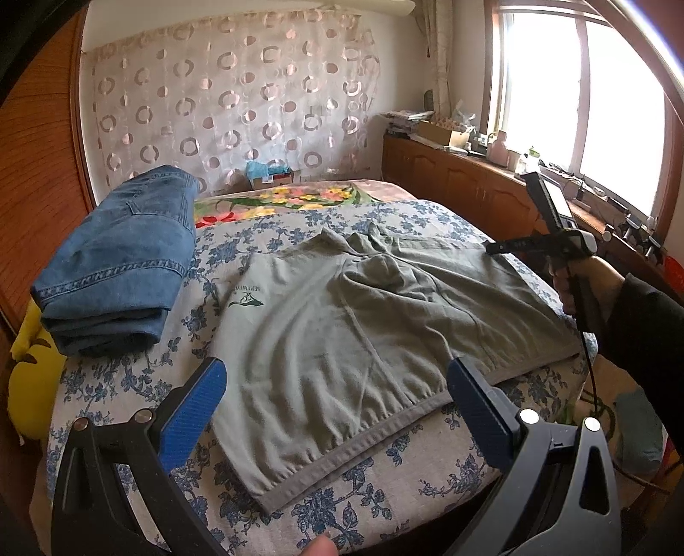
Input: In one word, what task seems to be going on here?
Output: Folding
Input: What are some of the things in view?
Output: Clothes, patterned cloths, curtains, wooden cabinets, window
Input: Which is further off, the sheet near <240, 244> or the pants near <127, 249>?
Output: the sheet
Input: Give the 3D distance separating the cabinet near <466, 180> and the sheet near <240, 244>. Round it.
Output: 147 centimeters
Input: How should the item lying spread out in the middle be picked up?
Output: Pinch its edges gently
